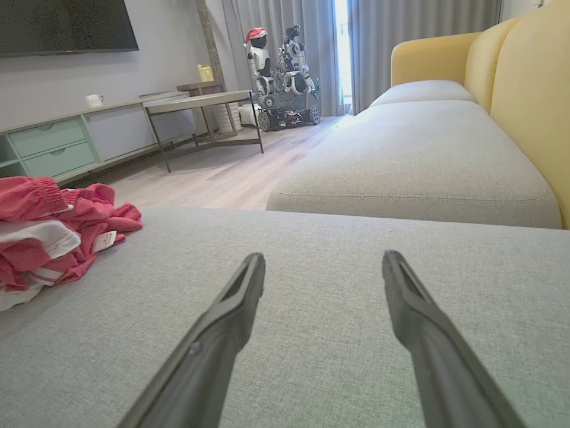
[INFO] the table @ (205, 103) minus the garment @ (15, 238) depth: 188.4 cm
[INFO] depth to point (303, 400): 16.2 cm
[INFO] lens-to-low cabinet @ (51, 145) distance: 194.2 cm
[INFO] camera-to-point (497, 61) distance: 123.0 cm
